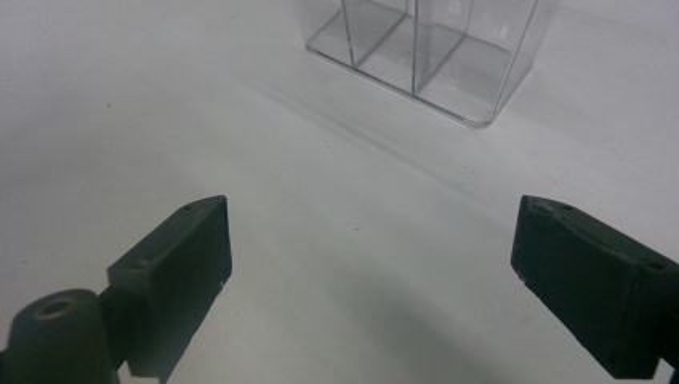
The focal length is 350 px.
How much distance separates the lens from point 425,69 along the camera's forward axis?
0.200 m

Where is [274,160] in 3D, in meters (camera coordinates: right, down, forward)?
(-0.035, -0.016, 0.188)

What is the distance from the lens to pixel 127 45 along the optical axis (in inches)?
10.07

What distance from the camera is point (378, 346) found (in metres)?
0.139

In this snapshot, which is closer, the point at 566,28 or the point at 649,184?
the point at 649,184

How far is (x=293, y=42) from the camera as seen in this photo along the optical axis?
9.00 inches

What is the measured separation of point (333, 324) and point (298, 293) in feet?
0.067

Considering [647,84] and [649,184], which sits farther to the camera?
[647,84]

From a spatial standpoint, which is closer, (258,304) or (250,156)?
(258,304)

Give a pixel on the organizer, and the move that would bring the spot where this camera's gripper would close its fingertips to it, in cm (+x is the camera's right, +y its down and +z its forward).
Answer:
(425,55), offset (4.2, -8.7, 9.3)

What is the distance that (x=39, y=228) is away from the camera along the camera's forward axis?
192mm

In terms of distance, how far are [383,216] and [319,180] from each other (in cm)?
3.8

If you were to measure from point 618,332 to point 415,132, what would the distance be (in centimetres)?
13.2

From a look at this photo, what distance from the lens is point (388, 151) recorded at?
7.05 inches

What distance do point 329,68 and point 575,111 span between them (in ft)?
0.445

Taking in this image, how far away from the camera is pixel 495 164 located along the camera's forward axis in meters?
0.167

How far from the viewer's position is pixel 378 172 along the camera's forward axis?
17.4cm

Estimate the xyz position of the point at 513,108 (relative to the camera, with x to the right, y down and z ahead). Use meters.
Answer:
(0.090, -0.043, 0.180)
